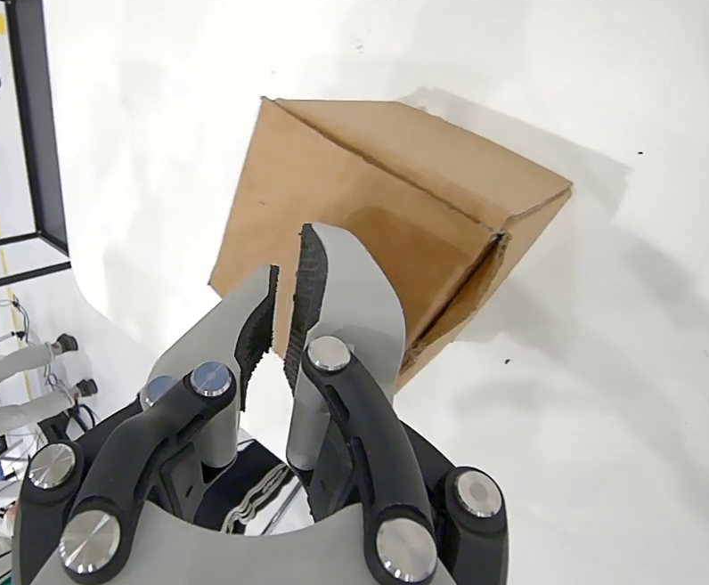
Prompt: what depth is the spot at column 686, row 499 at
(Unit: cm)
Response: 17.9 centimetres

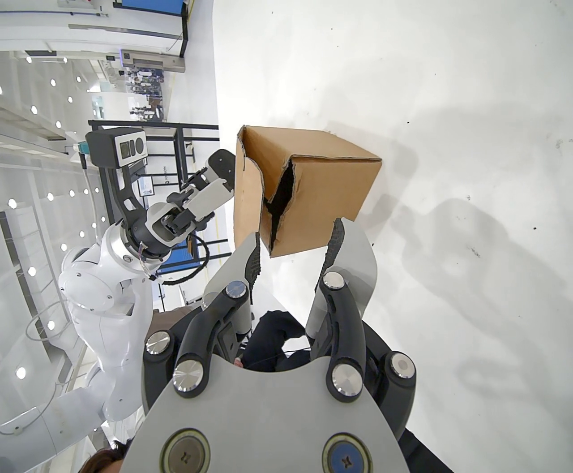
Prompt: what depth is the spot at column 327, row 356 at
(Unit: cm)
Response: 6.4 centimetres

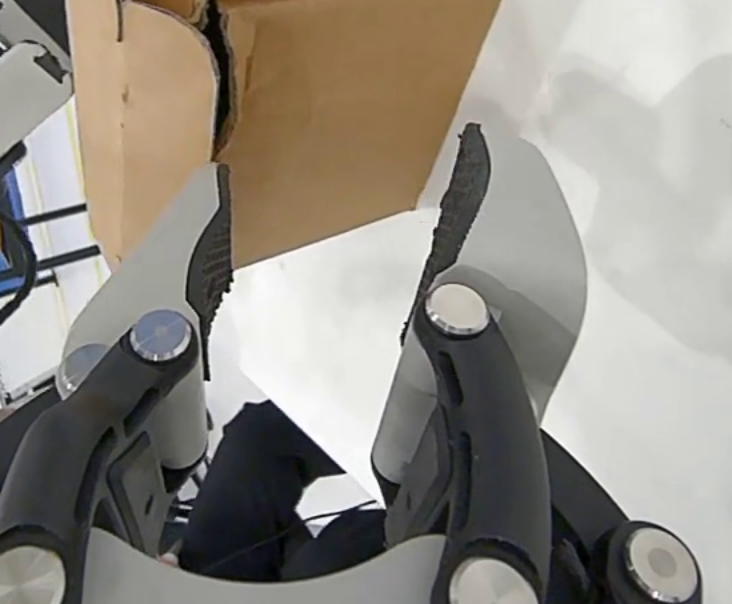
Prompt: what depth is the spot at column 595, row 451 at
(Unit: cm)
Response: 18.7 centimetres

